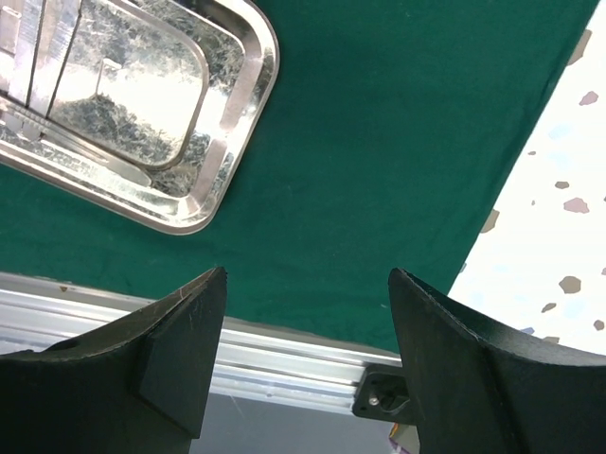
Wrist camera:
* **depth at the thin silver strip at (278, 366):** 35.7cm
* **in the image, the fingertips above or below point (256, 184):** below
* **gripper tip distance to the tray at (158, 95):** 16.3cm
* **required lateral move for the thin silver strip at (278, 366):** left
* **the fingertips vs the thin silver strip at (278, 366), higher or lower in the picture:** higher
